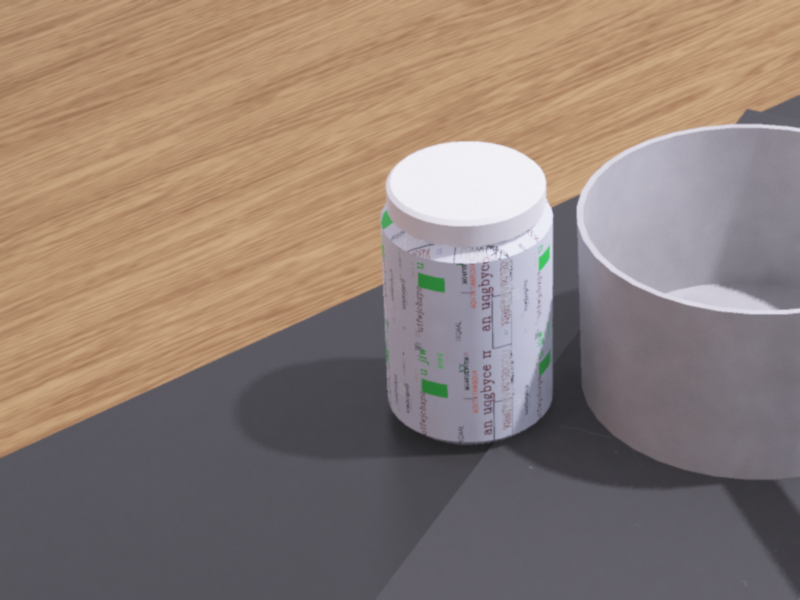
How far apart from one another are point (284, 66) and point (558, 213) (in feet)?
5.947

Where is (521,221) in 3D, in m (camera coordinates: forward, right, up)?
(1.238, 0.055, 0.036)

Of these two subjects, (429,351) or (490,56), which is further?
(490,56)

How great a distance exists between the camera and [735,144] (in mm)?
1359

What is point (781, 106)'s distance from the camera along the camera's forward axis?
1563 mm

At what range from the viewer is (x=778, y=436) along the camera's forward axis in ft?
4.117

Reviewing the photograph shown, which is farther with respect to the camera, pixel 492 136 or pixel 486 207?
pixel 492 136

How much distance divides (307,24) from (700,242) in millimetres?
2000

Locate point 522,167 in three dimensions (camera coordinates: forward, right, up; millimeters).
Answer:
(1265, 57, 62)

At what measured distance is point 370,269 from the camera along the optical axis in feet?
9.443

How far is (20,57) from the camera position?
10.819 feet

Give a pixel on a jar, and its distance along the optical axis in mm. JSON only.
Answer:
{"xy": [468, 292], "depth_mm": 1244}

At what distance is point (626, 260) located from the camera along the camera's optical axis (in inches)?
53.84

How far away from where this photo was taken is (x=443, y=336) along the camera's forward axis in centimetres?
126.0

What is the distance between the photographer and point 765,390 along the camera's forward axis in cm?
124.0

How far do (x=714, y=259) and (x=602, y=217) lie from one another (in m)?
0.088

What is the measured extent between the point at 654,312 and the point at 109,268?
1713 mm

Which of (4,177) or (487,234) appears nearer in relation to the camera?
(487,234)
